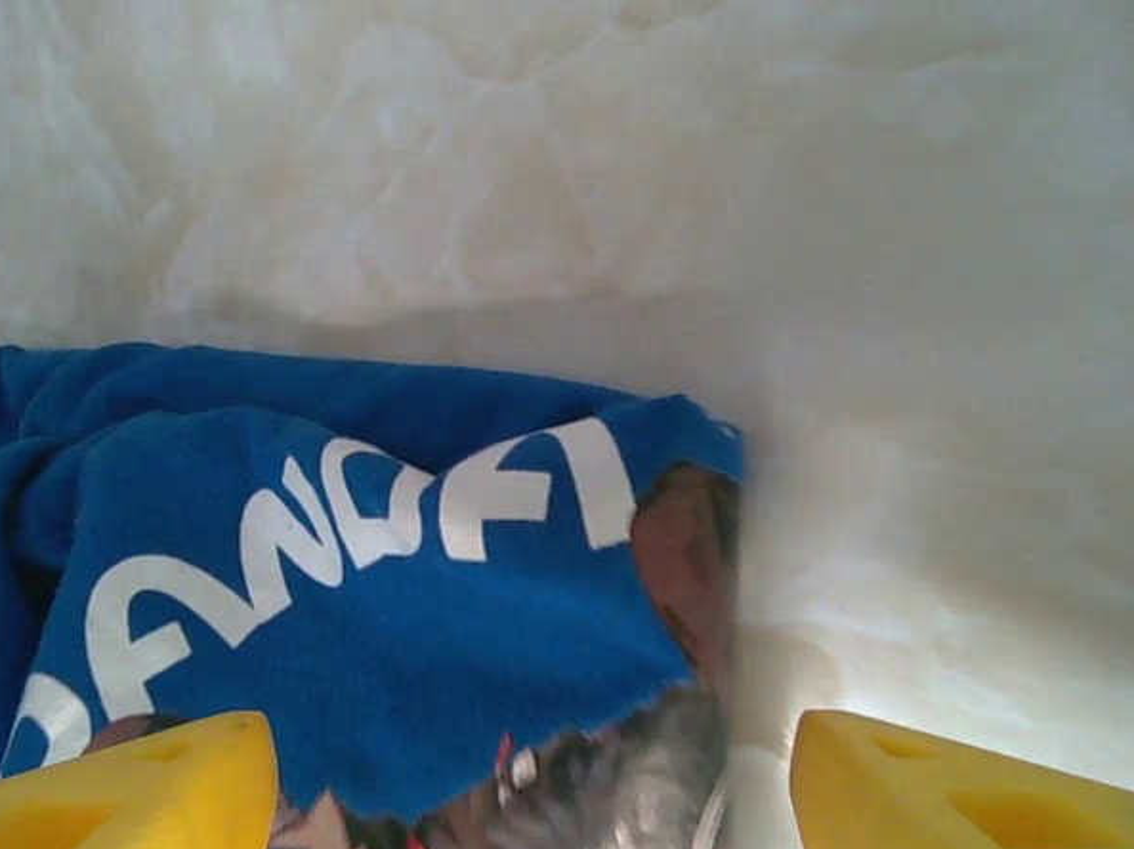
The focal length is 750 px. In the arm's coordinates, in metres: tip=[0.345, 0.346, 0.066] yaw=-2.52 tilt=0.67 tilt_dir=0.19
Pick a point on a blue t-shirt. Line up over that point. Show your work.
Blue t-shirt: at (338, 649)
Going straight down, the gripper lands at: (604, 694)
Gap right in the picture: about -0.047 m
Gap up in the picture: about -0.002 m
Picture right, in the arm's axes = (cos(yaw), sin(yaw)) = (cos(-2.52), sin(-2.52)) = (-0.813, -0.582)
Picture up, in the arm's axes = (-sin(yaw), cos(yaw)) = (0.582, -0.813)
Move = gap right * picture right + gap up * picture up = -0.047 * (-0.813, -0.582) + (-0.002) * (0.582, -0.813) = (0.037, 0.029) m
New position = tip + move = (0.345, 0.346) + (0.037, 0.029) = (0.382, 0.375) m
Length of the move = sqrt(0.037^2 + 0.029^2) = 0.047 m
Lined up already (within 0.02 m)? 0.047 >= 0.02, so no
